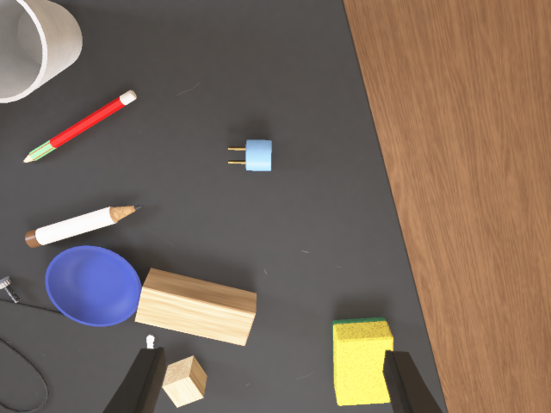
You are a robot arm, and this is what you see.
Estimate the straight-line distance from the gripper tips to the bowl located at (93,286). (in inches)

Estimated at 15 in.

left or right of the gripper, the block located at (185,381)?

Easy: left.

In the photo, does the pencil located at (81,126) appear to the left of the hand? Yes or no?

yes

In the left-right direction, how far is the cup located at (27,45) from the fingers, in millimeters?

About 207 mm left, I think.

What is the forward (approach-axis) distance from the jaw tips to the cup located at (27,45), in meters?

The cup located at (27,45): 0.29 m.

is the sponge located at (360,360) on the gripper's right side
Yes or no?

yes

